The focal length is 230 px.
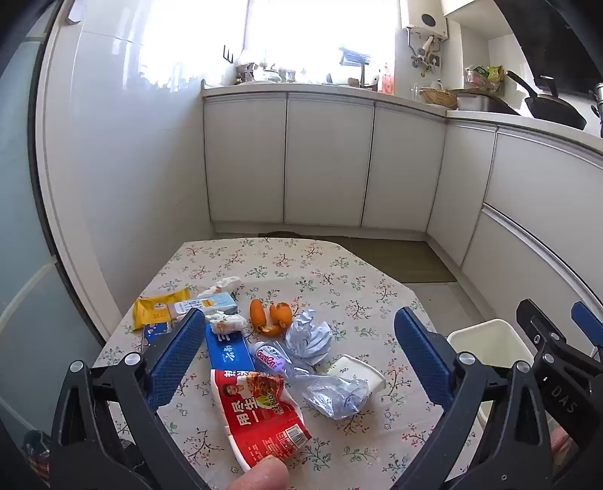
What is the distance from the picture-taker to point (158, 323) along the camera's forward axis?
1.115ft

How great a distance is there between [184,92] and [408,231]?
4.290 ft

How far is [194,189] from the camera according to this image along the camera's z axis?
955 millimetres

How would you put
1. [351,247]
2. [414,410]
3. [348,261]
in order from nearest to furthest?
[414,410]
[348,261]
[351,247]

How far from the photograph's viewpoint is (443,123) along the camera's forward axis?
897 millimetres

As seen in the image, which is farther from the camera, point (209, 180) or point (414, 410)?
point (209, 180)

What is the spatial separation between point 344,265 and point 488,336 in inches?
15.86

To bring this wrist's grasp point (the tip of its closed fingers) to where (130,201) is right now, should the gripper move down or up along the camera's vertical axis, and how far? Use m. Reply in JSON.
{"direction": "up", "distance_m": 0.164}

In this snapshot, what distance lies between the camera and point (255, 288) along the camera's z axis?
1.528 feet

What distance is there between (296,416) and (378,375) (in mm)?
114

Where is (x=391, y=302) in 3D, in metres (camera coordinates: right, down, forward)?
(0.186, 0.115, 0.447)

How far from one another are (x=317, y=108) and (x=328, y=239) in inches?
26.14

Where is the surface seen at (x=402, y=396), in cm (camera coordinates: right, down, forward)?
(14.6, 21.8, 26.3)

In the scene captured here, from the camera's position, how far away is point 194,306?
1.165 feet

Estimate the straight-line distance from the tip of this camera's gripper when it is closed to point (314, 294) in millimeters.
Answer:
341

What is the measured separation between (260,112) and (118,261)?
0.838 meters

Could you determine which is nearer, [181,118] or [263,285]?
[263,285]

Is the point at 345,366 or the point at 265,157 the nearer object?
the point at 345,366

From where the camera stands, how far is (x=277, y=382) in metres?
0.229

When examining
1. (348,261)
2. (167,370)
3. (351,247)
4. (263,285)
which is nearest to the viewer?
(167,370)

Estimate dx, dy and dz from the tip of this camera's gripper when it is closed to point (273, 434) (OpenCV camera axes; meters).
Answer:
(-0.030, 0.169, 0.059)

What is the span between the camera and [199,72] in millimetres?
759

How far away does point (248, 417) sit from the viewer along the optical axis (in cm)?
21.1

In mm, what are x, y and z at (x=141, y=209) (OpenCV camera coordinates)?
(-493, -113, 586)

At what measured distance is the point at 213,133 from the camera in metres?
0.961

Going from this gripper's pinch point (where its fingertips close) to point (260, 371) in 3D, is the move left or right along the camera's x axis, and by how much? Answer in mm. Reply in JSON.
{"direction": "left", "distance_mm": 52}

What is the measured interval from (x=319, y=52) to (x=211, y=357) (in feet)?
5.968
